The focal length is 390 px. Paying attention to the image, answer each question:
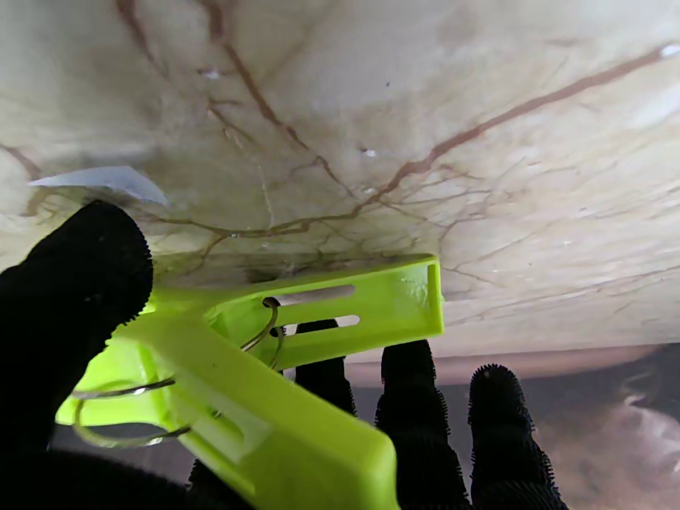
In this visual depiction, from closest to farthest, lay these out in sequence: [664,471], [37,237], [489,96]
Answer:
[489,96] → [37,237] → [664,471]

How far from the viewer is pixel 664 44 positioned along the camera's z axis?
2.24 inches

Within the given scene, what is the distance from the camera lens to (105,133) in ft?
0.226

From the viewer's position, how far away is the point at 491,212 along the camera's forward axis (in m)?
0.106

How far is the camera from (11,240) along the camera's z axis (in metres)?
0.108

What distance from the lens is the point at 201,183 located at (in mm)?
86

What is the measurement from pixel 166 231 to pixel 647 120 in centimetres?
11.2

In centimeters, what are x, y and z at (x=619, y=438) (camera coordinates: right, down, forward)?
(28.3, 18.6, 38.5)

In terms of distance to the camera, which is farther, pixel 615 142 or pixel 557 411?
pixel 557 411

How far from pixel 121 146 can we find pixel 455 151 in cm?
6.5

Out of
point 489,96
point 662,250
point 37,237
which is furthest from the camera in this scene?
point 662,250

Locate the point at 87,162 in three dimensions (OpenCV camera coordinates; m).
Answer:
(-0.050, -0.018, 0.076)

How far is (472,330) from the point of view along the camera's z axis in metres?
0.283

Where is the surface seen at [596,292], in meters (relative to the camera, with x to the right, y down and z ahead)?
(0.128, 0.019, 0.192)

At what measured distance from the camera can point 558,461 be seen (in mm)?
387

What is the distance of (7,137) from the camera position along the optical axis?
0.225 ft

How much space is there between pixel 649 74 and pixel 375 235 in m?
0.070

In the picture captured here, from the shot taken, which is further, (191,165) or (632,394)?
(632,394)

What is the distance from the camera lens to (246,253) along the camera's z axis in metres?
0.125

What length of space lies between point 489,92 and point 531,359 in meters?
0.441

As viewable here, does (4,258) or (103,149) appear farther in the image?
(4,258)

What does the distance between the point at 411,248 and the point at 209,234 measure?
63mm
